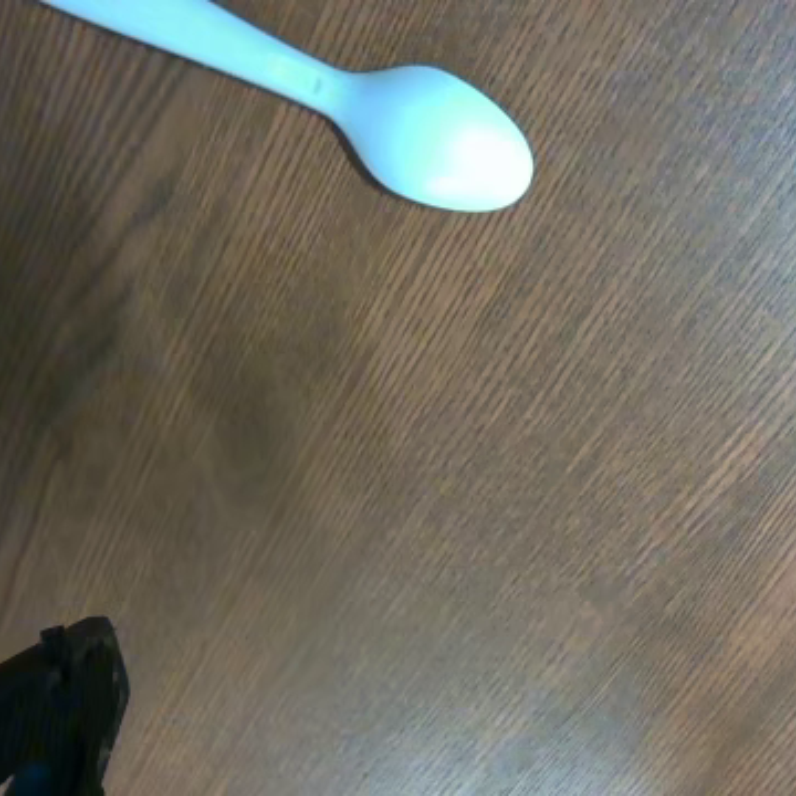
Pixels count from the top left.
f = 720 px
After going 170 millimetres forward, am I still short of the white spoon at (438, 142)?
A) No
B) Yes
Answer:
A
